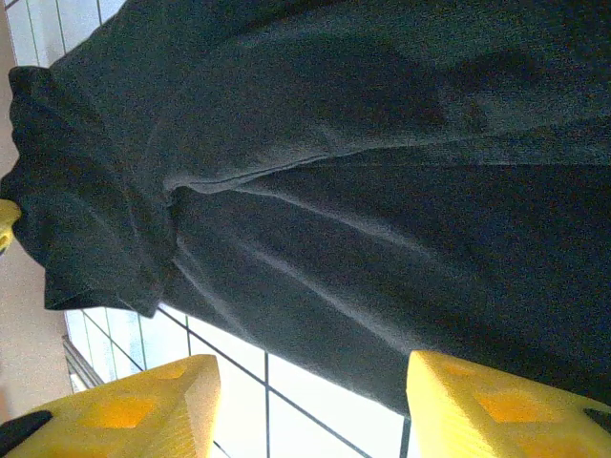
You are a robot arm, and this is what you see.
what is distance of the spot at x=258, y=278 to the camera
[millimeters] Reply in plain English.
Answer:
The camera sees the spot at x=258, y=278 at a depth of 220 mm.
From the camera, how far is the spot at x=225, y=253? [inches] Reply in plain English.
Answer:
The distance between the lens and the spot at x=225, y=253 is 9.2 in.
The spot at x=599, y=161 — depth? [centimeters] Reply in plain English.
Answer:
The spot at x=599, y=161 has a depth from the camera of 10.4 cm.
